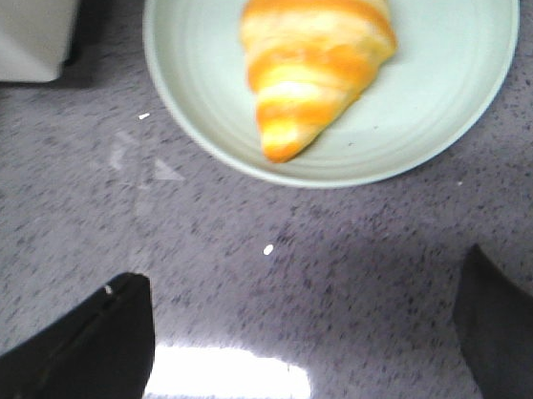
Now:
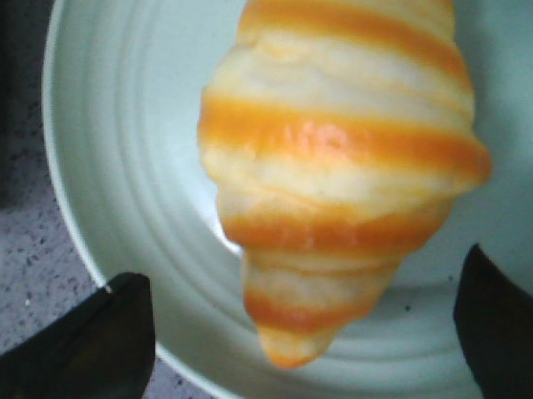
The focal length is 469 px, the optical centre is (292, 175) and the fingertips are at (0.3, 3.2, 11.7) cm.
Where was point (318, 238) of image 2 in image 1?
[306, 57]
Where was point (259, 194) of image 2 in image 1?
[277, 35]
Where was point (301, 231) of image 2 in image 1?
[298, 53]
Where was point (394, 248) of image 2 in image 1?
[346, 75]
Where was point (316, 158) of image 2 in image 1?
[310, 9]
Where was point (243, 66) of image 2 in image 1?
out of view
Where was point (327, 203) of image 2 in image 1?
[314, 35]
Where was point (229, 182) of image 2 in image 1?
[259, 35]
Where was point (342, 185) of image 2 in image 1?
[322, 23]
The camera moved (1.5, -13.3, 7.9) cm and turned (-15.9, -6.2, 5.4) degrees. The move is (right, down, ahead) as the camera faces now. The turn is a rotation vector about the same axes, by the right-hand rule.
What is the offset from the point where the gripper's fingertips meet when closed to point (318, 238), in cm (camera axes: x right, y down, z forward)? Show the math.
In image 1: (306, 57)
Lens distortion: small
Without the rotation = (306, 57) rotated by (15.9, 6.2, -5.4) degrees = (343, -101)
Shift in y = -101 - 238 = -339 px
Pixels from centre = -101 - 175 = -276 px
Depth = (focal length * move down - pixels from centre * move ahead) / shift = (469 * (-13.3) - (-276) * 7.9) / (-339) = (-6237.7 - (-2180.4)) / (-339) = -4057.3 / (-339) = 12.0 cm
Right of the camera = (x - centre x) * depth / focal length = (318 - 292) * 12.0 / 469 = 0.7 cm
Down from the camera = (y - centre y) * depth / focal length = (238 - 175) * 12.0 / 469 = 1.6 cm
From the fingertips = (right, down, depth) - fingertips = (0.7, 1.6, 12.0) - (0.3, 3.2, 11.7) = (0.4, -1.6, 0.3) cm
Is that point where the fingertips would close? maybe
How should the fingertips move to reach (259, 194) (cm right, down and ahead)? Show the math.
In image 1: (277, 35)
Lens distortion: small
Without the rotation = (277, 35) rotated by (15.9, 6.2, -5.4) degrees = (308, -124)
Shift in y = -124 - 194 = -318 px
Pixels from centre = -124 - 175 = -299 px
Depth = (focal length * move down - pixels from centre * move ahead) / shift = (469 * (-13.3) - (-299) * 7.9) / (-318) = (-6237.7 - (-2362.1)) / (-318) = -3875.6 / (-318) = 12.2 cm
Right of the camera = (x - centre x) * depth / focal length = (259 - 292) * 12.2 / 469 = -0.9 cm
Down from the camera = (y - centre y) * depth / focal length = (194 - 175) * 12.2 / 469 = 0.5 cm
From the fingertips = (right, down, depth) - fingertips = (-0.9, 0.5, 12.2) - (0.3, 3.2, 11.7) = (-1.2, -2.7, 0.5) cm
Is that point where the fingertips would close? no
